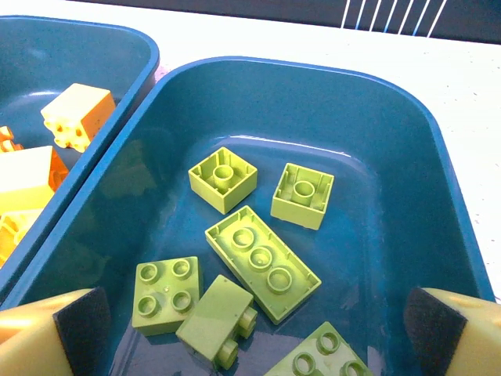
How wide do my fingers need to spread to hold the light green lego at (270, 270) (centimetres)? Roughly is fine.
3
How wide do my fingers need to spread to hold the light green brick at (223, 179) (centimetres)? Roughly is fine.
4
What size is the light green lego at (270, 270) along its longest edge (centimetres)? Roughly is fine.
6
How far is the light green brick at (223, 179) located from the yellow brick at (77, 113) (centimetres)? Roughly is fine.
12
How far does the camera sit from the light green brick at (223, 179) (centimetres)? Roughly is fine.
19
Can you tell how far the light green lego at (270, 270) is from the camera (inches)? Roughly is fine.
7
